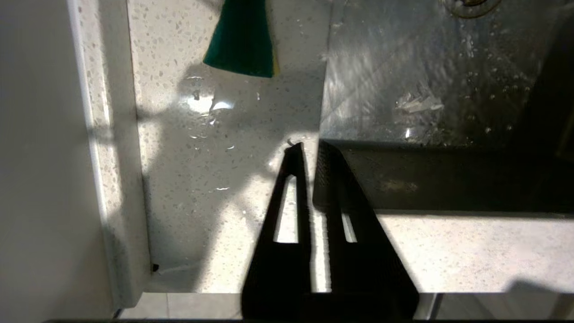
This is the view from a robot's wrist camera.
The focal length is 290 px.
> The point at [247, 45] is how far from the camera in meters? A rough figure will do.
0.21 m
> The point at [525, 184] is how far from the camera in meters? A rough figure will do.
0.40 m
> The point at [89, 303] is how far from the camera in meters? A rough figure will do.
0.21 m
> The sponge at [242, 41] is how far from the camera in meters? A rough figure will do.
0.21 m
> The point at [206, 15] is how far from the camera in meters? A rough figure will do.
0.22 m
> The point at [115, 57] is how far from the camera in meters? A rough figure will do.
0.20 m
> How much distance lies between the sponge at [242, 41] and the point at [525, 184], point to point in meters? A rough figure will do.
0.43 m
